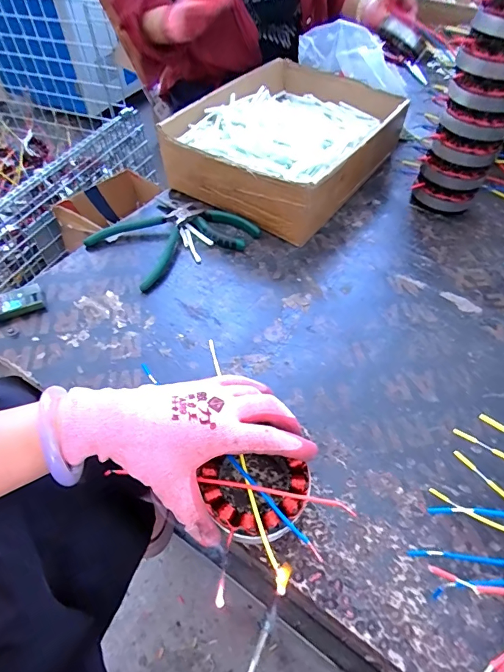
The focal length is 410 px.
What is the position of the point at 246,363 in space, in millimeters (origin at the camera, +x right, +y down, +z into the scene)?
(-6, 28, 421)

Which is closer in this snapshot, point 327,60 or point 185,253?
point 185,253

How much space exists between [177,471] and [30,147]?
156.5 centimetres

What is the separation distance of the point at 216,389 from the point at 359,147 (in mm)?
392

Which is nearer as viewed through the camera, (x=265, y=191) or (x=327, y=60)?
(x=265, y=191)

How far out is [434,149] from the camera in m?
0.55

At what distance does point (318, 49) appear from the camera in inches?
26.41

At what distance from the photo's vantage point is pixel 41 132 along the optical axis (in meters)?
1.41

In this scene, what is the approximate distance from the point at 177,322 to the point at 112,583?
11.69 inches

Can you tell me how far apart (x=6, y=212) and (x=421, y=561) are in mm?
1149

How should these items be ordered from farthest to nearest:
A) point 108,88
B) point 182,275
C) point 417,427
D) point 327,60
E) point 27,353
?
1. point 108,88
2. point 327,60
3. point 182,275
4. point 27,353
5. point 417,427

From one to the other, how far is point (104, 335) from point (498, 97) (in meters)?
0.53

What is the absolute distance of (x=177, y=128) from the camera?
1.834 ft

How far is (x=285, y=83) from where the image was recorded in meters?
0.69

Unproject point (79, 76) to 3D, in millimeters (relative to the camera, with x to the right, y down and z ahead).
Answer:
(-518, -780, 1229)

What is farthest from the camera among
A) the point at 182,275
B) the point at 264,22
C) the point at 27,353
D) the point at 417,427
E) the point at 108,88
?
the point at 108,88

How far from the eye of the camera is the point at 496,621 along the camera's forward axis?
28.4 cm

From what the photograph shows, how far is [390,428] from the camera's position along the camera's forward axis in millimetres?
380

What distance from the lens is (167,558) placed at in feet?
2.66

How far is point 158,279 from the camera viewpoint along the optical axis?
496 millimetres

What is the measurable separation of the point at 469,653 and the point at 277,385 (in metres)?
0.24

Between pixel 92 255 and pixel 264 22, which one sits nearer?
pixel 92 255

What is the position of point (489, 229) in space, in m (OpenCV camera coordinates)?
(0.333, -0.149, 0.574)
